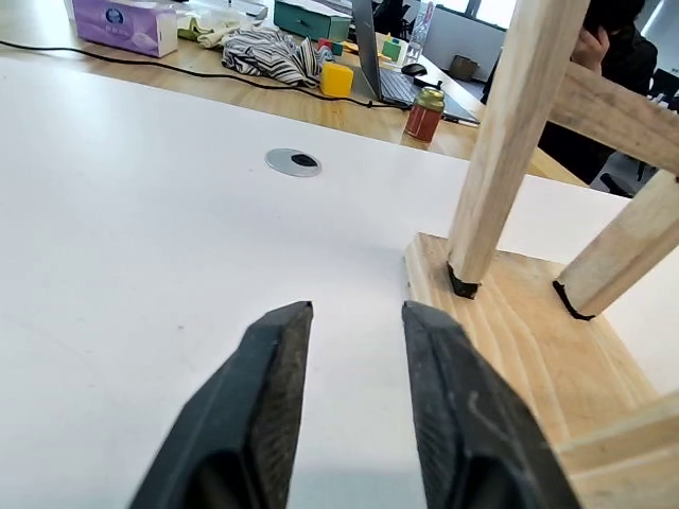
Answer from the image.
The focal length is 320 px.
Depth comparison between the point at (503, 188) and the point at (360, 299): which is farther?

the point at (360, 299)

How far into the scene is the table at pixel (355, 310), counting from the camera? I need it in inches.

~8.4 inches

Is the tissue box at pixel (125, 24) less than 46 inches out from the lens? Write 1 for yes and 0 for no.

1

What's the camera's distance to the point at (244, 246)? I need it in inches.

~9.1 inches

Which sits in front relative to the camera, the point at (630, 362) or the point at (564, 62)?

the point at (564, 62)

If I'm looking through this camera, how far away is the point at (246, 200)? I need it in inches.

~10.8 inches

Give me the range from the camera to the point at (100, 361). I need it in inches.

~6.0 inches

